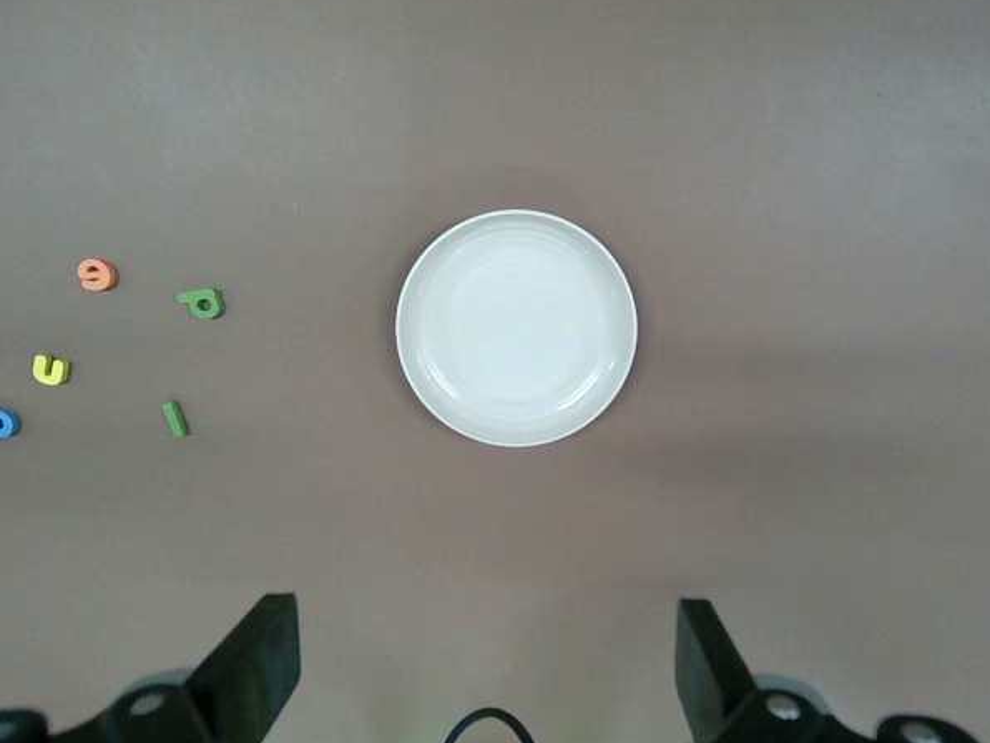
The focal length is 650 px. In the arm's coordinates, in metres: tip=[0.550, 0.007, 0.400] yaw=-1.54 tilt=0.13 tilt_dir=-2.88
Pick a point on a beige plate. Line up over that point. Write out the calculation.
Beige plate: at (517, 328)
Spot straight below the gripper: (504, 337)
Gap right in the picture ≈ 0.011 m
Gap up in the picture ≈ 0.009 m
Picture right, in the arm's axes = (cos(yaw), sin(yaw)) = (cos(-1.54), sin(-1.54)) = (0.031, -1.000)
Picture up, in the arm's axes = (-sin(yaw), cos(yaw)) = (1.000, 0.031)
Move = gap right × picture right + gap up × picture up = 0.011 × (0.031, -1.000) + 0.009 × (1.000, 0.031) = (0.009, -0.011) m
New position = tip + move = (0.550, 0.007) + (0.009, -0.011) = (0.559, -0.004) m
Distance to move = √(0.009² + (-0.011)²) = 0.014 m
Lined up already (within 0.02 m)? 0.014 < 0.02, so yes
